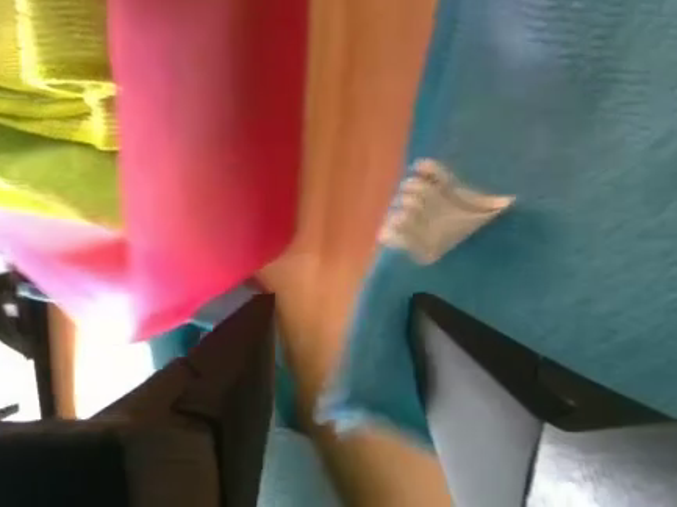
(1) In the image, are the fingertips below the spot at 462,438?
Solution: No.
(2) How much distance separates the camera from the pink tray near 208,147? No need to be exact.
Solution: 5 inches.
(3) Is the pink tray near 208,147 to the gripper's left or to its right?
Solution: Left.
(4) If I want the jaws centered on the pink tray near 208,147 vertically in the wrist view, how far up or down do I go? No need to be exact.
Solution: Up by 1 inch.
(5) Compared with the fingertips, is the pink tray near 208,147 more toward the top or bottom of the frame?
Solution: The pink tray near 208,147 is closer to the top edge than the fingertips.
